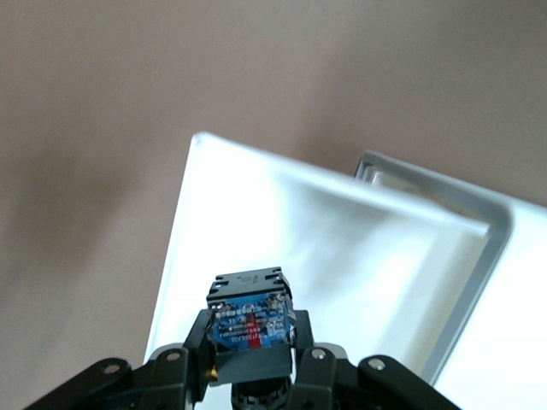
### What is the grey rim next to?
The grey rim is next to the glossy white panel.

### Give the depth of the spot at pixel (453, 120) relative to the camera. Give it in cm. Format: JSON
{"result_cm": 41.0}

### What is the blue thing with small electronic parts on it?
It looks like a circuit board.

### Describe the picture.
A black robot gripper with an exposed blue circuit board is seen in front of a glossy white, box-like object with a grey-rimmed part, against a plain brownish-beige surface.

